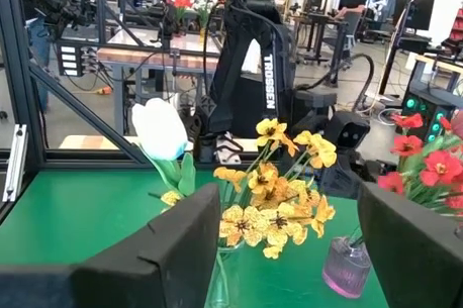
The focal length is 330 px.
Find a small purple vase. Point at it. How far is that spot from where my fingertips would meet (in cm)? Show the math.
Where the fingertips would meet: pixel (288, 201), depth ≈ 10.9 cm
Small purple vase: pixel (348, 264), depth ≈ 48.5 cm
Ahead = object depth - fingertip depth = 48.5 - 10.9 = 37.6 cm
Right of the fingertips ≈ 12.6 cm
Down from the fingertips ≈ 15.7 cm
Straight-line distance = √(ahead² + right² + down²) = √(37.6² + 12.6² + 15.7²) = 42.6 cm
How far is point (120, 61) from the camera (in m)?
2.219
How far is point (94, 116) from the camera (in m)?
0.725
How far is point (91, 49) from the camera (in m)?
2.255
